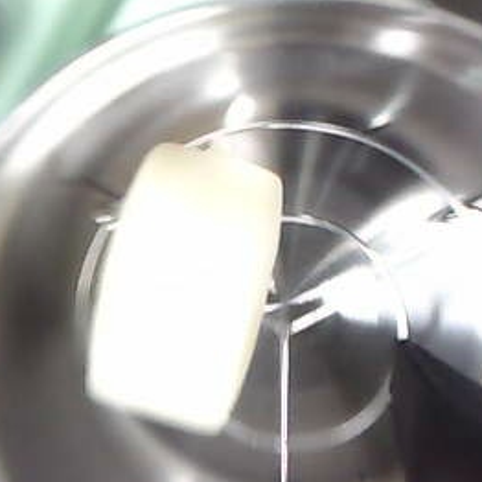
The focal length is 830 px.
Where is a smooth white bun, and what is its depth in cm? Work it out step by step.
Location: (183, 286)
Endpoints: (144, 416), (223, 150)
Span in pixels = √((223 − 144)² + (416 − 150)²) = 277 px
True span ≈ 6.3 cm
Distance = focal length × true span ÷ span in pixels = 830 × 6.3 ÷ 277 = 18.9 cm
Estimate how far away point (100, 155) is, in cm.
17.1
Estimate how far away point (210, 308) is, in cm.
17.7
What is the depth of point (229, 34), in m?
0.16
